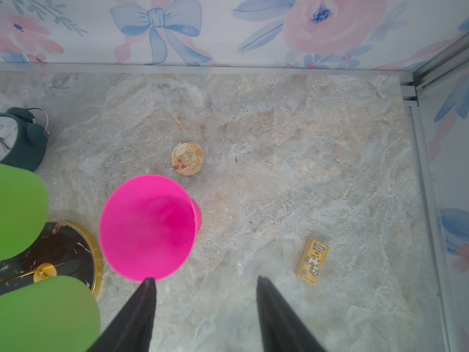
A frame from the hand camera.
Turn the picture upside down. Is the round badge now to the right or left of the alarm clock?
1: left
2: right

1

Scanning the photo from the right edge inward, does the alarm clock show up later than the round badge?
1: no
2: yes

2

